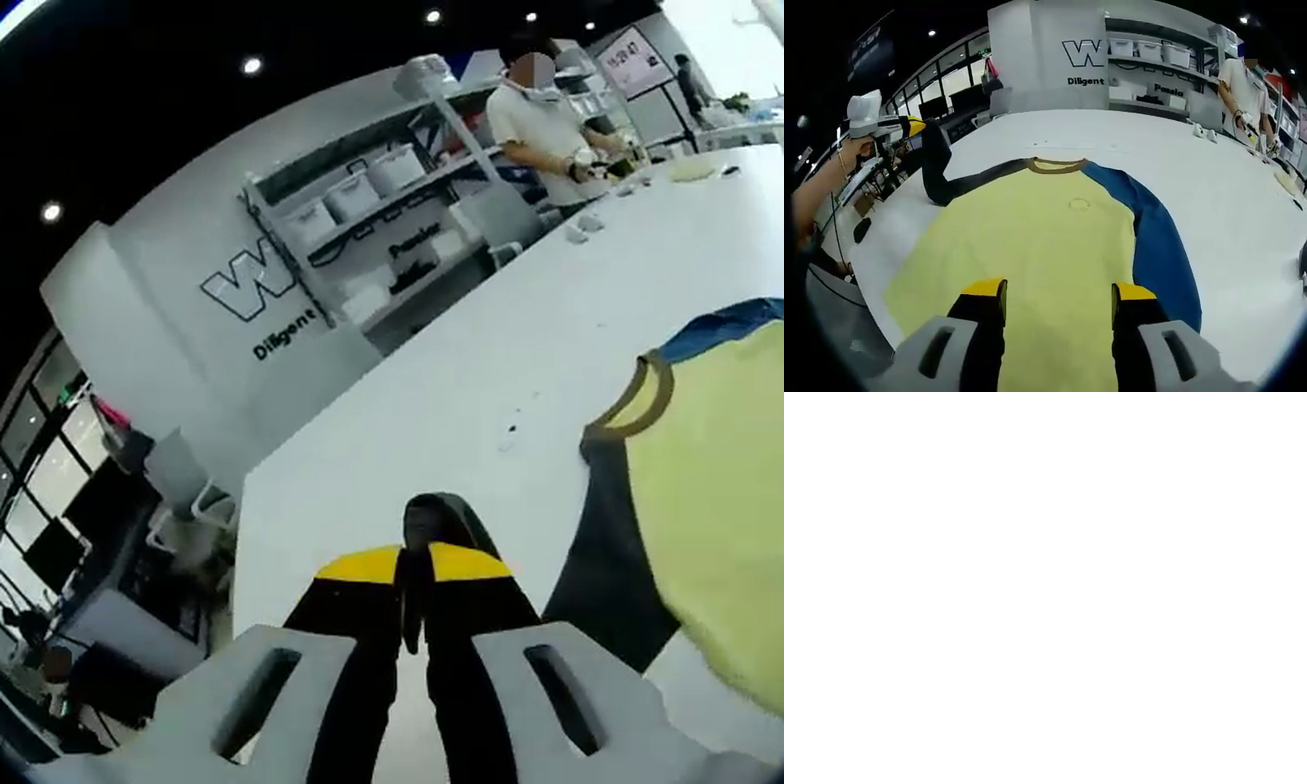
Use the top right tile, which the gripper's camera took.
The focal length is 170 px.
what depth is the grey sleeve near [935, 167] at Approximately 31.1 cm
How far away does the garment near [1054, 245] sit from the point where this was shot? Approximately 21.8 cm
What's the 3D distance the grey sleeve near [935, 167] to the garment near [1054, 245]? Approximately 31.2 cm
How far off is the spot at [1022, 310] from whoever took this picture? Approximately 15.6 cm
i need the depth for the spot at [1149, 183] Approximately 30.3 cm
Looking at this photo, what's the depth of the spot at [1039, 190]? Approximately 31.2 cm
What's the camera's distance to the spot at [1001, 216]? Approximately 26.8 cm
